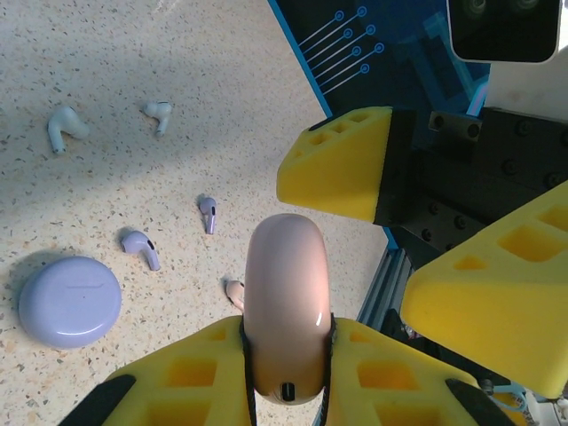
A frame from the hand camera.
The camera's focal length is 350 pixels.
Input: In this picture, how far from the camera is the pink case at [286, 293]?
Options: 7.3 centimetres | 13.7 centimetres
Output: 7.3 centimetres
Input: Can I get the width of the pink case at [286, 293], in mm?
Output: 19 millimetres
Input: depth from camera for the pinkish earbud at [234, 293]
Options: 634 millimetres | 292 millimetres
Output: 292 millimetres
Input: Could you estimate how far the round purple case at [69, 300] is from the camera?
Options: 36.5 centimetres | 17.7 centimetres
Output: 17.7 centimetres
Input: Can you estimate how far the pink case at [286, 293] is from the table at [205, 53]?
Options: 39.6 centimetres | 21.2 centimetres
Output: 39.6 centimetres
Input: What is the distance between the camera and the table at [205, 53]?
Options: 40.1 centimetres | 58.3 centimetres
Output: 40.1 centimetres
